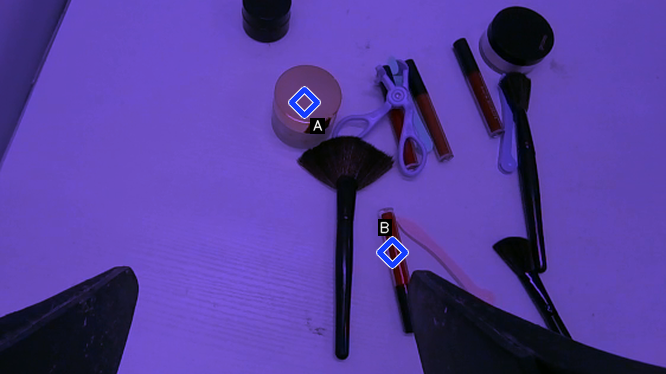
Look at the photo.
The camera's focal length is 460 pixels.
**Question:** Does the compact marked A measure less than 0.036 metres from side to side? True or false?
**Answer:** False

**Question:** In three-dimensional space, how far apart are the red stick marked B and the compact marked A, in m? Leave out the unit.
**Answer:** 0.140

